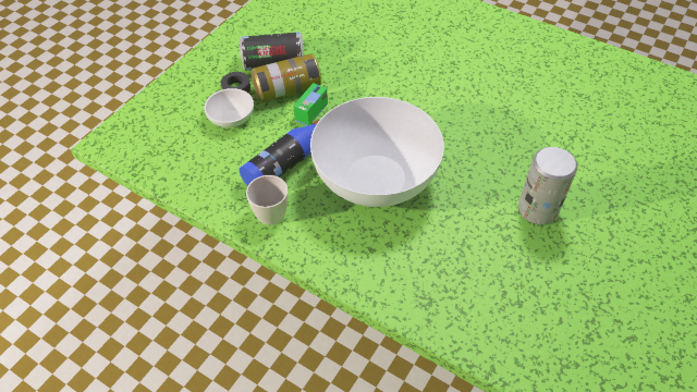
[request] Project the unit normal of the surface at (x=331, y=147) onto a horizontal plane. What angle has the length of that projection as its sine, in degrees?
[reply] 51
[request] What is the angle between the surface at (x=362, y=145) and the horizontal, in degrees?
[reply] 39
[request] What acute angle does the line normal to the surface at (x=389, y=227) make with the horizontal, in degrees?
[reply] 90
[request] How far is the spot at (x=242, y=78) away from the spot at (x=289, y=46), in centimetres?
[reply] 11.1
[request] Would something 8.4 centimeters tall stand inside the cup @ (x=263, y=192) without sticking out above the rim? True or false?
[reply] false
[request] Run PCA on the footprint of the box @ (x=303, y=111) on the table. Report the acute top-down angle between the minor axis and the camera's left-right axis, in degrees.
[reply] 30
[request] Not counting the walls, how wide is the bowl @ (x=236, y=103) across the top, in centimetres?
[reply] 8.4
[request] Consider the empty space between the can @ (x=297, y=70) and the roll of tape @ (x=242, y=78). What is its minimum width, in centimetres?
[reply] 0.8
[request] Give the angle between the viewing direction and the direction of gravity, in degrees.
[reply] 38
